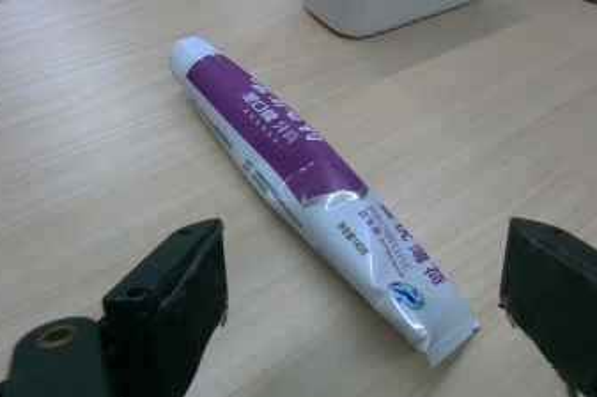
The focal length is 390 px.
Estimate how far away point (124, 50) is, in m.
0.238
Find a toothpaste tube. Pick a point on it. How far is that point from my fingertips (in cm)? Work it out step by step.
Where the fingertips would meet: pixel (367, 238), depth: about 11.4 cm
Toothpaste tube: pixel (310, 186), depth: about 15.4 cm
Forward = object depth - fingertip depth = 15.4 - 11.4 = 4.0 cm
Right of the fingertips: about -1.9 cm
Down from the fingertips: about -1.8 cm
Straight-line distance = sqrt(forward^2 + right^2 + down^2) = sqrt(4.0^2 + (-1.9)^2 + (-1.8)^2) = 4.8 cm
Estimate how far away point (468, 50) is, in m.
0.268
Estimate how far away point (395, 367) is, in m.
0.138
